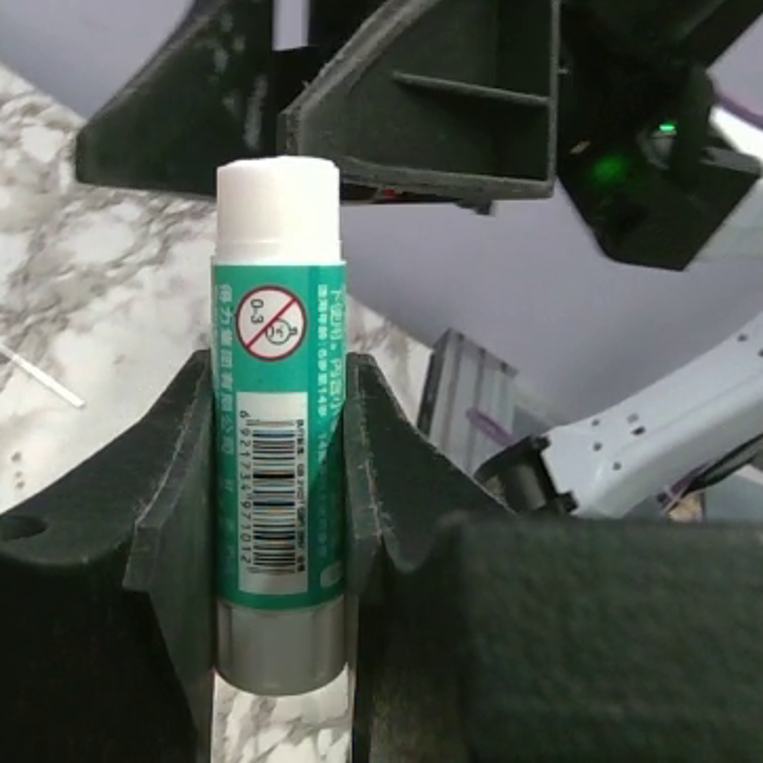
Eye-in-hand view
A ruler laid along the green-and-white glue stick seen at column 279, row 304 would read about 3 inches.
